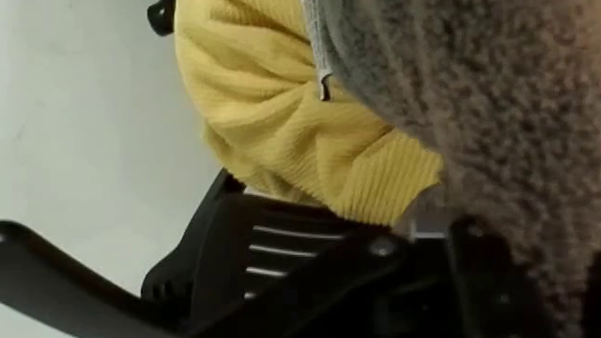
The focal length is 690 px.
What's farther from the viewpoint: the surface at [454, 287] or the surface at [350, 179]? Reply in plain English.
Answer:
Between the surface at [454, 287] and the surface at [350, 179], the greater distance from the camera belongs to the surface at [350, 179].
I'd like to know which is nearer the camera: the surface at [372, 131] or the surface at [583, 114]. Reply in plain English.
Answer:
Of the surface at [583, 114] and the surface at [372, 131], the one nearer the lens is the surface at [583, 114].
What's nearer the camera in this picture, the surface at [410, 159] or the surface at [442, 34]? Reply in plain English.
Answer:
Comparing how far the surface at [410, 159] and the surface at [442, 34] are from the camera, the nearer is the surface at [442, 34].
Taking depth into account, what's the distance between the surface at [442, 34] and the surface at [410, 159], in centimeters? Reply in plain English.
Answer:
The distance of the surface at [442, 34] from the surface at [410, 159] is about 38 centimetres.
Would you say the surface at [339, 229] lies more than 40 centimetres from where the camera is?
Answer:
yep
